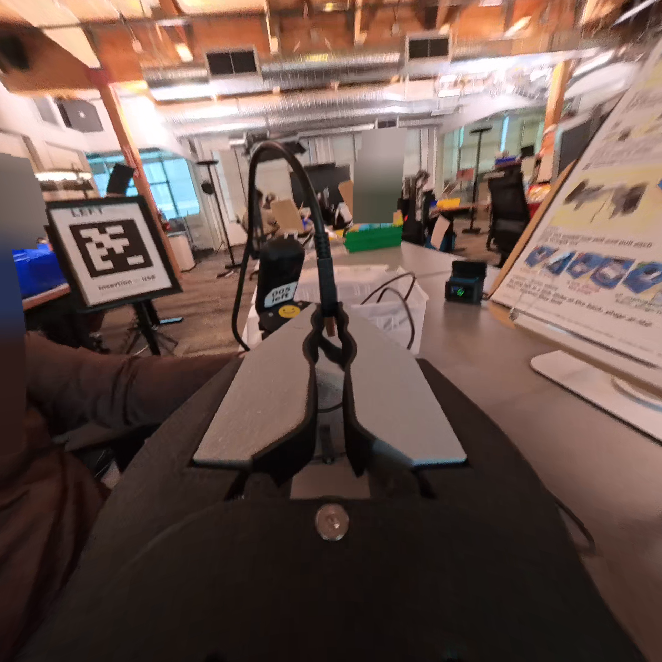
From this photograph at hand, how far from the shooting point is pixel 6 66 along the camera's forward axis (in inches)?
142.07

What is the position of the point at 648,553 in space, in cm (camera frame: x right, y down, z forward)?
(22.4, 15.7, 19.6)

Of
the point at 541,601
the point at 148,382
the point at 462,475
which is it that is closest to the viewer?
the point at 541,601

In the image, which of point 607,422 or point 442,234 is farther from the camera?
point 442,234

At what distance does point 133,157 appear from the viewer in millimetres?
4359

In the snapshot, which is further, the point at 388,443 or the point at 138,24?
the point at 138,24

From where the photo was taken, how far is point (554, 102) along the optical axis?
4.876 metres

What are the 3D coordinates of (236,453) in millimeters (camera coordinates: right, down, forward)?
(-22, 29, 65)

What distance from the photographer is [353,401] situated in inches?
3.10

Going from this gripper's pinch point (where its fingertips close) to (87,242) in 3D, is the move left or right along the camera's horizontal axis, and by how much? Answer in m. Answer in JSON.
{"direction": "left", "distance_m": 0.652}

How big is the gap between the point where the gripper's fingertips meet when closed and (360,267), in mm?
541

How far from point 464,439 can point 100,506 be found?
43.9cm

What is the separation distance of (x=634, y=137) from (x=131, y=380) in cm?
68.2

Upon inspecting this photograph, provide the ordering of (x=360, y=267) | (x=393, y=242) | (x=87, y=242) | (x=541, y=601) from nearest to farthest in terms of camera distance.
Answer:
(x=541, y=601)
(x=360, y=267)
(x=87, y=242)
(x=393, y=242)

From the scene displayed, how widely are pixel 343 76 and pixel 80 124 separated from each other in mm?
4567

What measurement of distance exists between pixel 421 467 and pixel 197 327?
3.170m

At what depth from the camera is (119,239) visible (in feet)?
2.572

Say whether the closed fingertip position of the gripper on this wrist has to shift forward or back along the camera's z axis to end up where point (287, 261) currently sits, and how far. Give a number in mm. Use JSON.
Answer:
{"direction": "forward", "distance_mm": 132}

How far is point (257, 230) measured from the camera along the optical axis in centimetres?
304.4

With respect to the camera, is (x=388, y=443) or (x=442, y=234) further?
(x=442, y=234)

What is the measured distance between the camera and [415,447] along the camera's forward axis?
0.067 m

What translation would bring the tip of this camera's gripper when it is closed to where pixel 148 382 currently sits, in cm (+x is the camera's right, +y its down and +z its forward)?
(-25.9, 8.7, 24.1)

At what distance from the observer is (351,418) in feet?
0.243

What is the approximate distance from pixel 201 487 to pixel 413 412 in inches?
2.13

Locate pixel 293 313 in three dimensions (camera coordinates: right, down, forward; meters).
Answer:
(-0.044, -0.021, 0.326)

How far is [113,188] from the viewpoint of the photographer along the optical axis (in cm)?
198.5

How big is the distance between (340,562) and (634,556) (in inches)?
11.30
